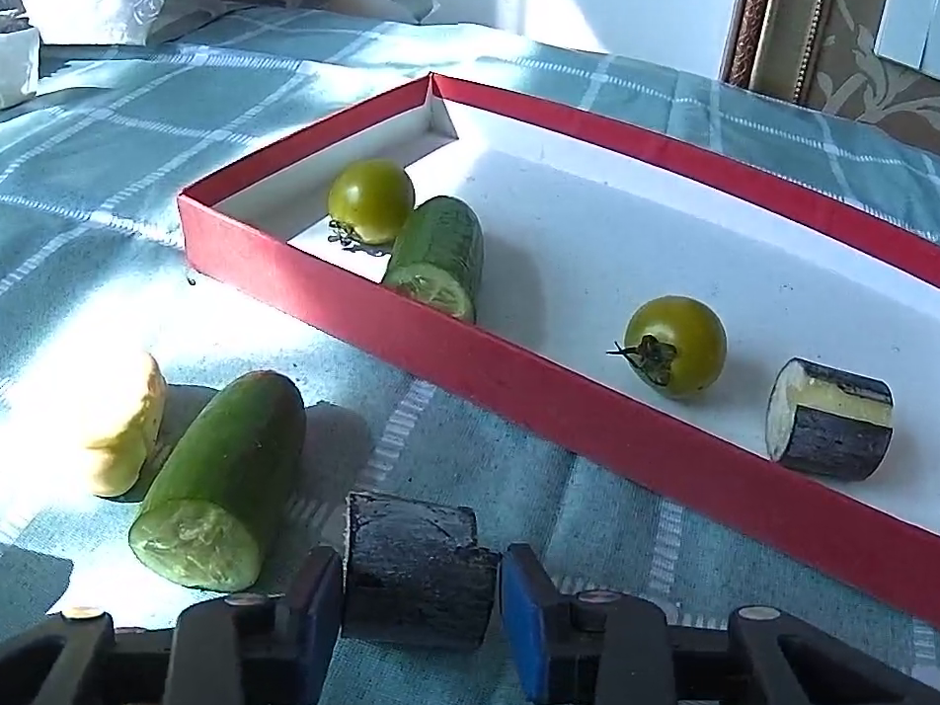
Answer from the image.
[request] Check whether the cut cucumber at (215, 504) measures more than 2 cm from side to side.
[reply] yes
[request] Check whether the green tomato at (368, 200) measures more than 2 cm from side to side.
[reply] yes
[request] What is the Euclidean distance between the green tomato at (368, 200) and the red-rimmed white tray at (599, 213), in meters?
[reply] ~0.117 m
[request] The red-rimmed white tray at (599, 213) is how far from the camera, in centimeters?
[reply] About 33.6 cm from the camera.
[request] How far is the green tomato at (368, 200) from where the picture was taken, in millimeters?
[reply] 286 mm from the camera.
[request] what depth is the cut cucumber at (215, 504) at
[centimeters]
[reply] Maybe 17.1 cm.
